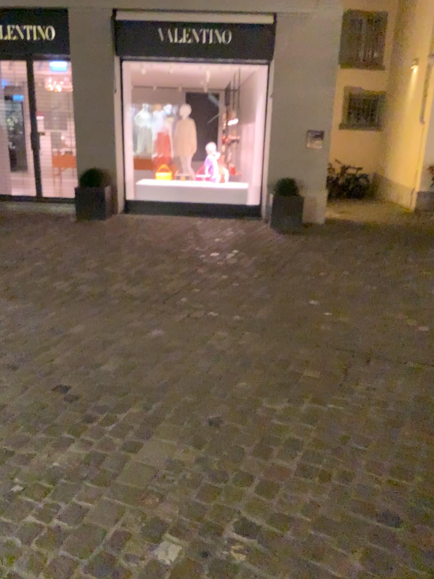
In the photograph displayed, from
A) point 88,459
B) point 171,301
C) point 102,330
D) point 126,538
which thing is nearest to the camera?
point 126,538

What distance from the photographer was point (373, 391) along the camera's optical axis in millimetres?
2760

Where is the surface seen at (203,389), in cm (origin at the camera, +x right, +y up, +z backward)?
(-7, -59, -272)

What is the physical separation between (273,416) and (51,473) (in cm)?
108

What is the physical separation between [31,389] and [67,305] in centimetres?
143

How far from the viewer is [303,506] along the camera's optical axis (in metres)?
1.85

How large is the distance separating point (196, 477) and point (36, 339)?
1.80 meters

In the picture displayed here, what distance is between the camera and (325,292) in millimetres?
4523

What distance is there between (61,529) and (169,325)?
201cm

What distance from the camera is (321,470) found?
6.74ft

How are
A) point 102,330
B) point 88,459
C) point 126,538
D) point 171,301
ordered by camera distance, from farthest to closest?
1. point 171,301
2. point 102,330
3. point 88,459
4. point 126,538

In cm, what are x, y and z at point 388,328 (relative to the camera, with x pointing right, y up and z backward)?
(133, -34, -372)

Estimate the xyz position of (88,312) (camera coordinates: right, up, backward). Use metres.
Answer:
(-1.02, -0.23, -3.87)

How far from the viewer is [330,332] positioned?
361cm

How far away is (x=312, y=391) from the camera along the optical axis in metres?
2.74

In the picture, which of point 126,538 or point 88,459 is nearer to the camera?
point 126,538

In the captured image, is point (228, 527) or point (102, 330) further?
point (102, 330)

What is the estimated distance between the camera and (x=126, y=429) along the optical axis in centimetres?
231

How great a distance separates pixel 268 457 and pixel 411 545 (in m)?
0.65

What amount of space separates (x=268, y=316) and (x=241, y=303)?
1.23 feet

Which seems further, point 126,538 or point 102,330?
point 102,330

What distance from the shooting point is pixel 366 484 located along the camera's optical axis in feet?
6.50

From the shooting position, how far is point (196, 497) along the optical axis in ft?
6.20
